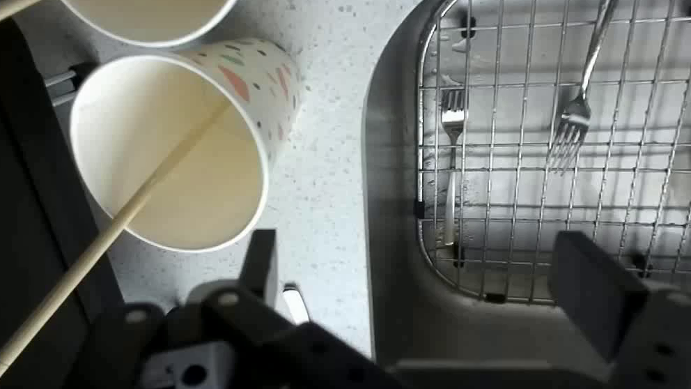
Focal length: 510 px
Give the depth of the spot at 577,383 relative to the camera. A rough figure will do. ~0.09 m
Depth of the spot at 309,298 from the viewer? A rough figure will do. ~0.37 m
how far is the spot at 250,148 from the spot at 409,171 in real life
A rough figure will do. ~0.33 m
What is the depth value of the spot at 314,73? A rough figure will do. ~0.29 m
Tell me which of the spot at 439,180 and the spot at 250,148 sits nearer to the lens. the spot at 250,148
